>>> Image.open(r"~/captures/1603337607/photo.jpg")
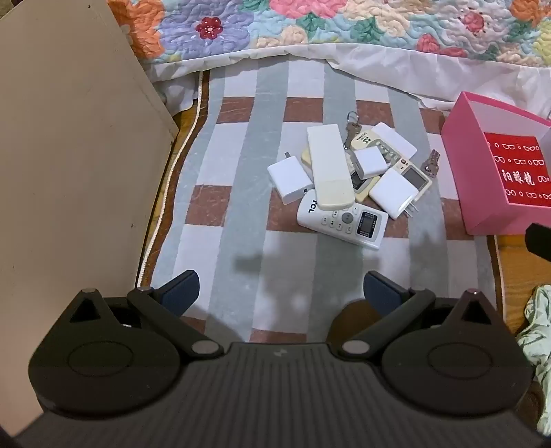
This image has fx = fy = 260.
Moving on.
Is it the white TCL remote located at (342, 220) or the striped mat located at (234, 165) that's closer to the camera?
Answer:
the white TCL remote
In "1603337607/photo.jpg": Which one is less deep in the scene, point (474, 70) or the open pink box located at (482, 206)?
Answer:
the open pink box located at (482, 206)
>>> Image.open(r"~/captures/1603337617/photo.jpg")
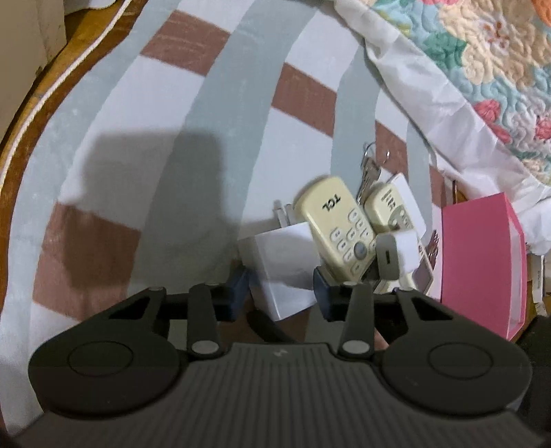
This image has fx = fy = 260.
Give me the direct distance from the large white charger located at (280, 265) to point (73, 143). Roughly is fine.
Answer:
0.17 m
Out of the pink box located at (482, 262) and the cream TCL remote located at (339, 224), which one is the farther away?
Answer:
the pink box
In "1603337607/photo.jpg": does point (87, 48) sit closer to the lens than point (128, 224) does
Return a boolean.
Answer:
true
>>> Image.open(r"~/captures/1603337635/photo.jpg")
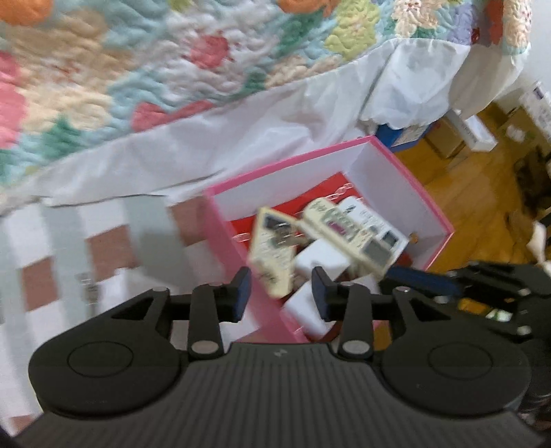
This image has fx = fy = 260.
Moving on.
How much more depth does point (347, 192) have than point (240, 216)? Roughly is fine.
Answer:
0.07 m
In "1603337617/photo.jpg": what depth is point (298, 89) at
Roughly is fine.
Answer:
0.24 m
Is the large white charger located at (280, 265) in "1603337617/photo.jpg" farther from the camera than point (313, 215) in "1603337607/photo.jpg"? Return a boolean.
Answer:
false
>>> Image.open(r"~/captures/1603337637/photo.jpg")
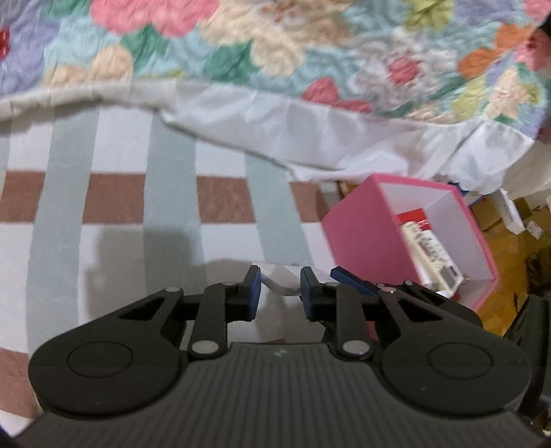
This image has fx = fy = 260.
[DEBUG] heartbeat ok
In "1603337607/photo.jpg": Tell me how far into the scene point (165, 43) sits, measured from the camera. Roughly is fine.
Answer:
0.34 m
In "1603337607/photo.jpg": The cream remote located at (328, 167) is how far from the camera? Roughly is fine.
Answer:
0.36 m
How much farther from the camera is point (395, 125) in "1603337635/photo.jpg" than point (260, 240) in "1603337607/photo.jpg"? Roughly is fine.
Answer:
0.10 m
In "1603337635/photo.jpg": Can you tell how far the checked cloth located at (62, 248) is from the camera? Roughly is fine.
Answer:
0.26 m
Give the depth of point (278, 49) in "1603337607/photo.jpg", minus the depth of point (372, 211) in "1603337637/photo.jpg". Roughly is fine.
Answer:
0.13 m
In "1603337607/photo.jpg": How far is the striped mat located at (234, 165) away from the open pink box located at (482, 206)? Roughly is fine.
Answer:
0.39 m
